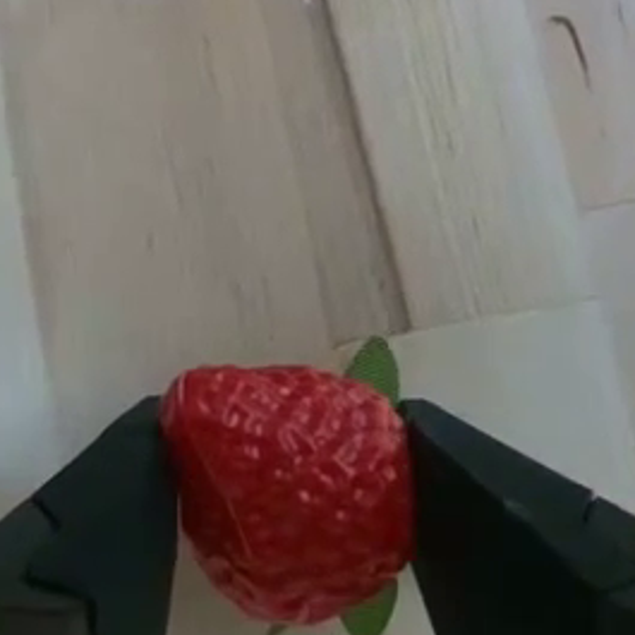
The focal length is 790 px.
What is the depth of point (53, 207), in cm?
12.3
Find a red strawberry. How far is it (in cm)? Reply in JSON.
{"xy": [286, 487], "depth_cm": 9.1}
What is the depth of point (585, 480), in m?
0.12
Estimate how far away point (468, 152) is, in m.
0.13
